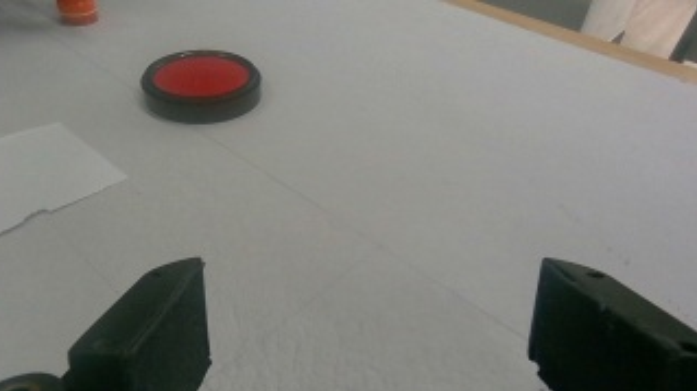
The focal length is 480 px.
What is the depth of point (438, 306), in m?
0.181
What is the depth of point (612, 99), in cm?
31.3
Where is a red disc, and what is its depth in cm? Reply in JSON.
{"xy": [199, 75], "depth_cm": 27.9}
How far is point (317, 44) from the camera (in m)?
0.349
